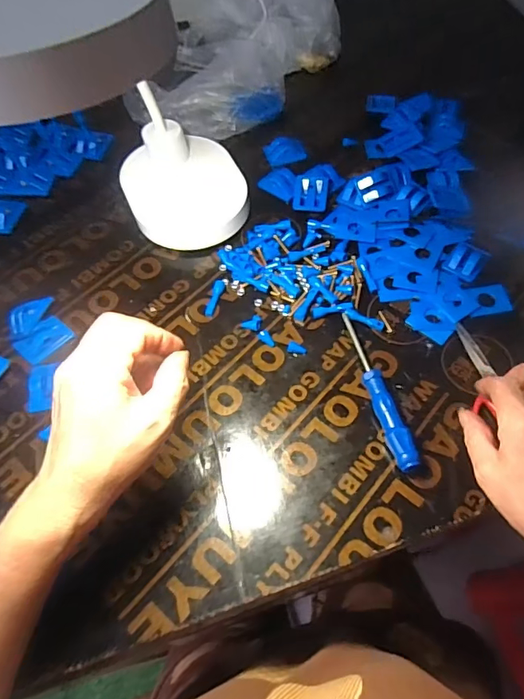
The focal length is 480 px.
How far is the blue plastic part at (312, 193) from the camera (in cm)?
50.8
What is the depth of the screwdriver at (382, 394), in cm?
39.7
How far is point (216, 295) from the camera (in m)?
0.45
